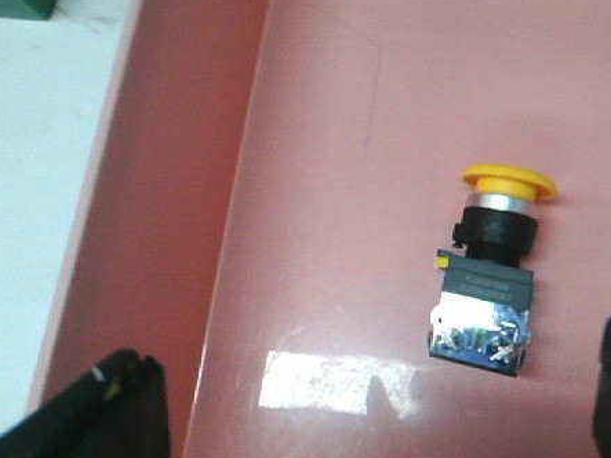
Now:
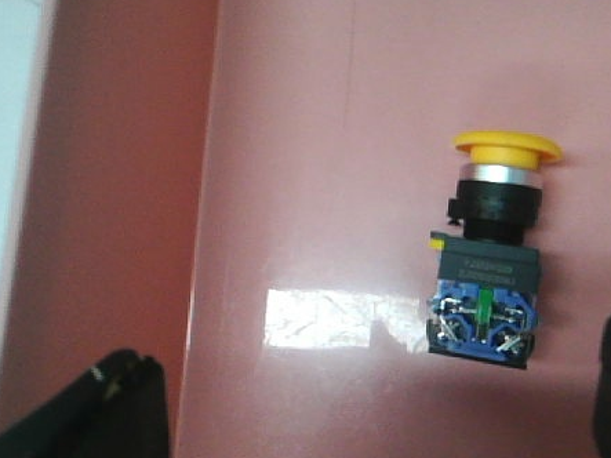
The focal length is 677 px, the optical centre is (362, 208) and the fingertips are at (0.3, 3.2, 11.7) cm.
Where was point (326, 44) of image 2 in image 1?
[352, 84]
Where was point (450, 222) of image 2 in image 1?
[454, 245]
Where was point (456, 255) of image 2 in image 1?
[459, 271]
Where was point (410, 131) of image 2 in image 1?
[423, 165]
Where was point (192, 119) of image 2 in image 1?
[228, 143]
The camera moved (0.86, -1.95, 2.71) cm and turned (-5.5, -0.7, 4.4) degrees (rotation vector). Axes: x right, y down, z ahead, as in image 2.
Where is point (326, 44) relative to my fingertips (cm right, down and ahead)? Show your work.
In image 1: (352, 84)
Lens distortion: small
Corrected for the turn = (352, 84) rotated by (5.5, 0.7, -4.4) degrees = (348, 16)
Parallax in y = 16 − 44 = -28 px
Pixels from centre = 16 − 208 = -192 px
Depth = (focal length × move down − pixels from centre × move ahead) ÷ parallax = (677 × (-1.95) − (-192) × 2.71) ÷ (-28) = (-1320.15 − (-520.32)) ÷ (-28) = -799.83 ÷ (-28) = 28.6 cm
Right of the camera = (x − centre x) × depth ÷ focal length = (326 − 362) × 28.6 ÷ 677 = -1.5 cm
Down from the camera = (y − centre y) × depth ÷ focal length = (44 − 208) × 28.6 ÷ 677 = -6.9 cm
Offset = (right, down, depth) − fingertips = (-1.5, -6.9, 28.6) − (0.3, 3.2, 11.7) = (-1.8, -10.1, 16.9) cm
Between the fingers? no
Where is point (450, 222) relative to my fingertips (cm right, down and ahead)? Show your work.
In image 1: (454, 245)
Lens distortion: small
Corrected for the turn = (454, 245) rotated by (5.5, 0.7, -4.4) degrees = (462, 173)
Parallax in y = 173 − 222 = -49 px
Pixels from centre = 173 − 208 = -35 px
Depth = (focal length × move down − pixels from centre × move ahead) ÷ parallax = (677 × (-1.95) − (-35) × 2.71) ÷ (-49) = (-1320.15 − (-94.85)) ÷ (-49) = -1225.3 ÷ (-49) = 25.0 cm
Right of the camera = (x − centre x) × depth ÷ focal length = (450 − 362) × 25.0 ÷ 677 = 3.2 cm
Down from the camera = (y − centre y) × depth ÷ focal length = (222 − 208) × 25.0 ÷ 677 = 0.5 cm
Offset = (right, down, depth) − fingertips = (3.2, 0.5, 25.0) − (0.3, 3.2, 11.7) = (2.9, -2.7, 13.3) cm
Between the fingers? no
